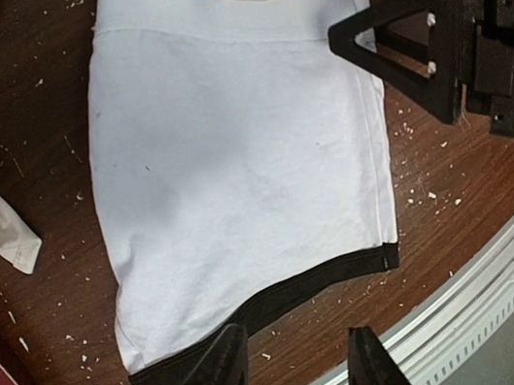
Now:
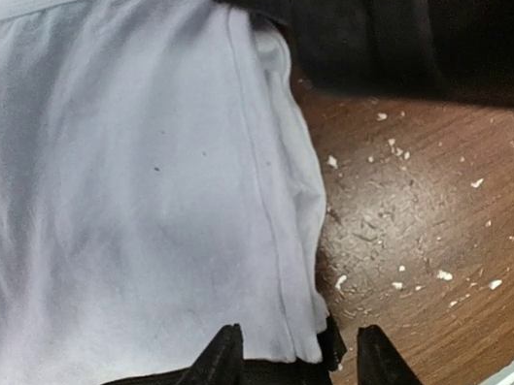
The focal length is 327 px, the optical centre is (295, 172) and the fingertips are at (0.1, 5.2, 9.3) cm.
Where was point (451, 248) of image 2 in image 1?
[434, 180]
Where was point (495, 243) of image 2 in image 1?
[455, 177]
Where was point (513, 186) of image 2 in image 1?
[462, 146]
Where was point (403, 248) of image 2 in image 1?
[412, 180]
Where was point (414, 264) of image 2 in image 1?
[417, 188]
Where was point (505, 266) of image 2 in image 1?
[462, 190]
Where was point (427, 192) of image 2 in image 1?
[421, 150]
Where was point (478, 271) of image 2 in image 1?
[448, 193]
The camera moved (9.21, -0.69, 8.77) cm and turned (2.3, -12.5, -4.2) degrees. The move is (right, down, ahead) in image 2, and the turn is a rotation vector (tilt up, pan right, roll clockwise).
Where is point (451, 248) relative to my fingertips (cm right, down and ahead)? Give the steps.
Match in image 1: (434, 180)
Lens distortion: noticeable, but triangulation still works here
Corrected for the turn = (434, 180) rotated by (-2.3, 12.5, 4.2) degrees = (527, 209)
Shift in x = 527 - 451 = 76 px
Pixels from centre = 527 - 295 = 232 px
Depth = (focal length × move right - pixels from centre × move ahead) / shift = (327 × 9.21 - 232 × 8.77) / 76 = (3011.67 - 2034.64) / 76 = 977.03 / 76 = 12.9 cm
Right of the camera ≈ 6.8 cm
Down from the camera ≈ 3.3 cm
Offset = (right, down, depth) - fingertips = (6.8, 3.3, 12.9) - (0.1, 5.2, 9.3) = (6.7, -1.9, 3.6) cm
Would the fingertips close on that exact spot? no
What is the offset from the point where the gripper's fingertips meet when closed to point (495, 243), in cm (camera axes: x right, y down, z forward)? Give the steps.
Match in image 1: (455, 177)
Lens distortion: noticeable, but triangulation still works here
Corrected for the turn = (455, 177) rotated by (-2.3, 12.5, 4.2) degrees = (555, 208)
Shift in x = 555 - 495 = 60 px
Pixels from centre = 555 - 295 = 260 px
Depth = (focal length × move right - pixels from centre × move ahead) / shift = (327 × 9.21 - 260 × 8.77) / 60 = (3011.67 - 2280.2) / 60 = 731.47 / 60 = 12.2 cm
Right of the camera ≈ 8.7 cm
Down from the camera ≈ 3.1 cm
Offset = (right, down, depth) - fingertips = (8.7, 3.1, 12.2) - (0.1, 5.2, 9.3) = (8.6, -2.1, 2.9) cm
Would the fingertips close on that exact spot? no
